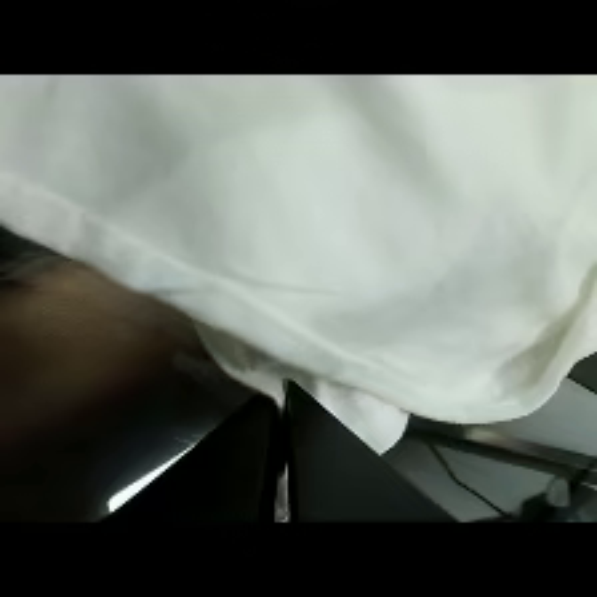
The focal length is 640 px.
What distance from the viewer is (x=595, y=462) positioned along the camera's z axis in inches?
13.85
